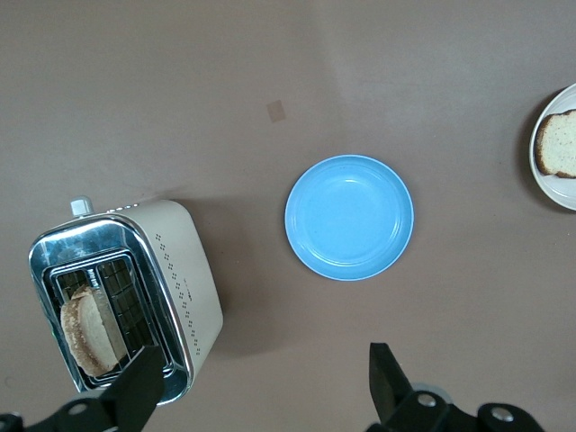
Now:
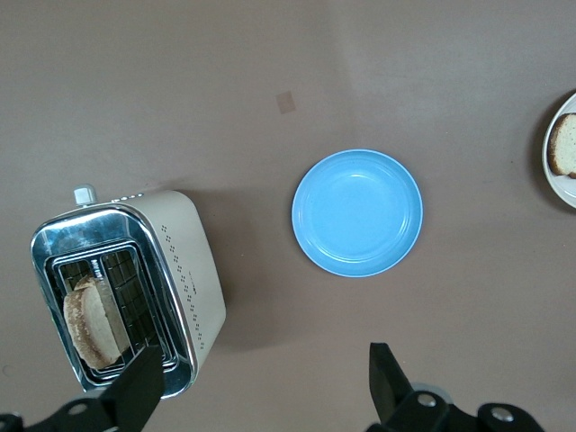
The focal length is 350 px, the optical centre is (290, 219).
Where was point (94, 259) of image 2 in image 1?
[90, 269]
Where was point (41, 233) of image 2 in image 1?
[39, 245]
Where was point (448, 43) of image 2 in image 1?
[433, 49]
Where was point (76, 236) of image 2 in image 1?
[72, 246]
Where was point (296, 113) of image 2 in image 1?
[287, 121]
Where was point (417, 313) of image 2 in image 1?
[412, 315]
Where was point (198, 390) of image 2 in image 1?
[196, 396]
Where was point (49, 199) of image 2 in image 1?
[48, 211]
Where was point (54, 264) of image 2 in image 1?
[51, 274]
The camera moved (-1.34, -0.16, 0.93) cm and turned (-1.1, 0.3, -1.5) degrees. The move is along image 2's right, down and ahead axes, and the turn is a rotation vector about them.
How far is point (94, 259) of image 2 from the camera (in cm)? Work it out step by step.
Match in image 1: (90, 269)
Lens distortion: small
Without the rotation = (90, 269) rotated by (1.1, -0.3, 1.5) degrees = (87, 257)
Disparity in x = 87 − 94 = -7 px, too small to triangulate
Depth ≈ 39.4 cm
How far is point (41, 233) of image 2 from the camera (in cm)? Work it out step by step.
Match in image 1: (39, 245)
Lens distortion: small
Without the rotation = (39, 245) rotated by (1.1, -0.3, 1.5) degrees = (36, 232)
Disparity in x = 36 − 41 = -5 px, too small to triangulate
Depth ≈ 39.1 cm
